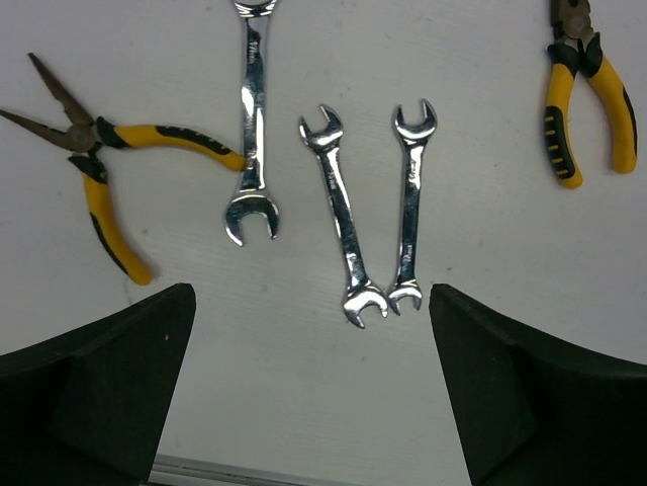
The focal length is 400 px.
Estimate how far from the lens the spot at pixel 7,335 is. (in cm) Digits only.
27.9

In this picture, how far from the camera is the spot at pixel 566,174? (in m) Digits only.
0.269

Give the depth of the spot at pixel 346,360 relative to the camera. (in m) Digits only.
0.295

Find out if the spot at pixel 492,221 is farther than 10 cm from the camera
Yep

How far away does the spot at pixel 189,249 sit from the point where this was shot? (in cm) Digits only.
27.5

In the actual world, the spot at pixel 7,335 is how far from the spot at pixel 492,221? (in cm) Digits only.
35.7

